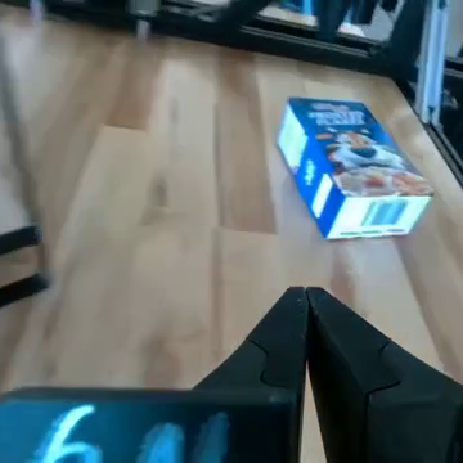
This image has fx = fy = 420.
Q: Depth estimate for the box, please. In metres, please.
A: 0.276 meters.
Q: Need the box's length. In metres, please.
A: 0.134 meters.
